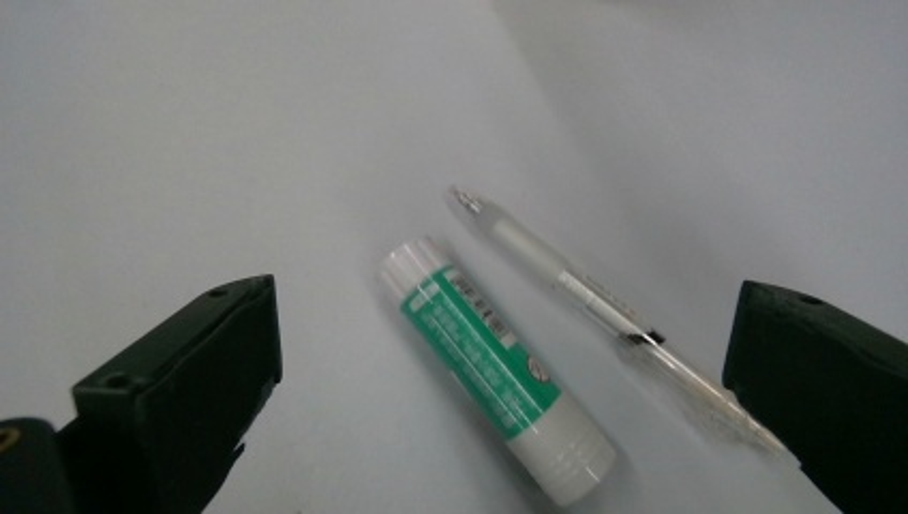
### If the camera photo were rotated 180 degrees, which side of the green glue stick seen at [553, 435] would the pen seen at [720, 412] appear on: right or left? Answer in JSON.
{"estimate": "left"}

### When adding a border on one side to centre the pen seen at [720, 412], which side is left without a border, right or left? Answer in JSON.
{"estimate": "left"}

